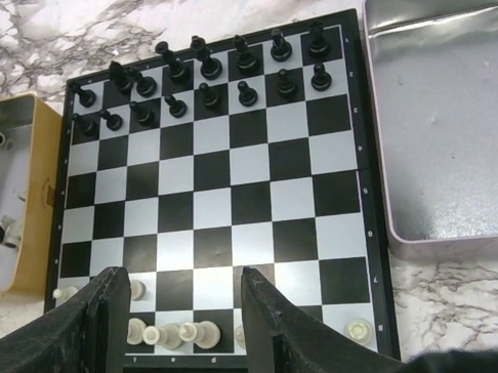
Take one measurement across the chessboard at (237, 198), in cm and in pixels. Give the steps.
Real span ≈ 27.5 cm
Edge pixels: (55, 219), (380, 183)
Span in the image = √((380 - 55)² + (219 - 183)²) = 327 px
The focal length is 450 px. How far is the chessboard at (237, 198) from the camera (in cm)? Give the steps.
Depth = focal length · real span / span in the image = 450 · 27.5 / 327 = 37.8 cm
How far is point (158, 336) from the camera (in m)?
0.30
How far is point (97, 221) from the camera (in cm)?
38.8
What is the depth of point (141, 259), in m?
0.36
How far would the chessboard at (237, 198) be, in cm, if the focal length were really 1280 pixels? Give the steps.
Depth = focal length · real span / span in the image = 1280 · 27.5 / 327 = 107.6 cm
